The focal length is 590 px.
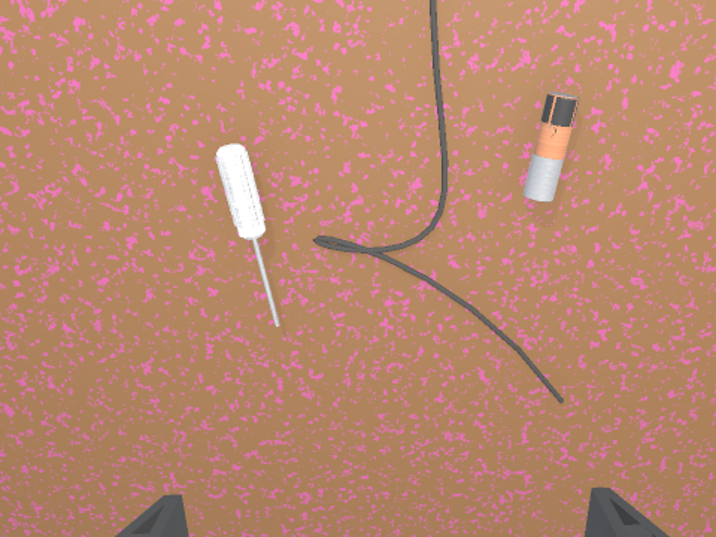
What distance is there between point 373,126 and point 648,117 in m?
0.187

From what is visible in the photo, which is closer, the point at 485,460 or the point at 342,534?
the point at 485,460

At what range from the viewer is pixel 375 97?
0.390m

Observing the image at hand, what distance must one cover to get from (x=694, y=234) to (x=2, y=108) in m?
0.489

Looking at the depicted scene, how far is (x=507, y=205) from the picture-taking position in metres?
0.418

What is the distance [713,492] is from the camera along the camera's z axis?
0.527 meters

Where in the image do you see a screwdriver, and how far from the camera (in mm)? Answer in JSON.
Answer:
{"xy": [243, 202], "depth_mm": 402}

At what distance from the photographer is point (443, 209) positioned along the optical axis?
1.380 feet

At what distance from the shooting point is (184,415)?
50.1 centimetres

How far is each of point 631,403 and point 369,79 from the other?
1.126ft

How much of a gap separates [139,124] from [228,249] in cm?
10.3

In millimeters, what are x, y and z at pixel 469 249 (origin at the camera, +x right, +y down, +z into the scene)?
(83, -14, 433)

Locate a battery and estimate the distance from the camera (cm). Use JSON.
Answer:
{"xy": [551, 146], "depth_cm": 37.9}

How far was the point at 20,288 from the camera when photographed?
1.495ft

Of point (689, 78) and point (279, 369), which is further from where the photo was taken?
point (279, 369)

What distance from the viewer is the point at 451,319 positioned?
18.03 inches

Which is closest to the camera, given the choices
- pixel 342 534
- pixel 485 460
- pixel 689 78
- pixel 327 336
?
pixel 689 78

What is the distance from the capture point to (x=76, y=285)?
1.487 ft

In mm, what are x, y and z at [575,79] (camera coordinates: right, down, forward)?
(144, -125, 381)
